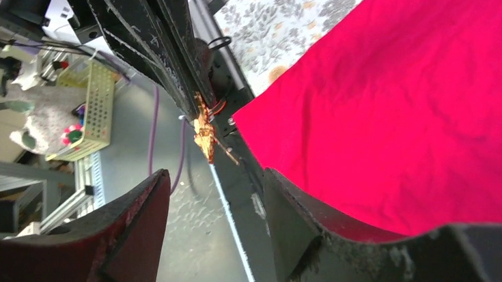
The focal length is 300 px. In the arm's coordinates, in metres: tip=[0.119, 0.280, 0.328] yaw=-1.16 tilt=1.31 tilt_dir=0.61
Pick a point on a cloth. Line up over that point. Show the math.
Cloth: pixel (375, 124)
Going straight down, the gripper lands at: (364, 218)
Offset right in the image: about 0.035 m
Offset up in the image: about 0.125 m
Image right, in the arm's axes = (cos(yaw), sin(yaw)) = (cos(-1.16), sin(-1.16)) = (0.399, -0.917)
Image up, in the arm's axes = (-sin(yaw), cos(yaw)) = (0.917, 0.399)
Move = offset right * image right + offset up * image up = 0.035 * (0.399, -0.917) + 0.125 * (0.917, 0.399) = (0.129, 0.018) m
New position = tip + move = (0.119, 0.280) + (0.129, 0.018) = (0.248, 0.298) m
Length of the move = sqrt(0.129^2 + 0.018^2) = 0.130 m
Lined up to begin with (within 0.02 m)? 0.130 >= 0.02, so no
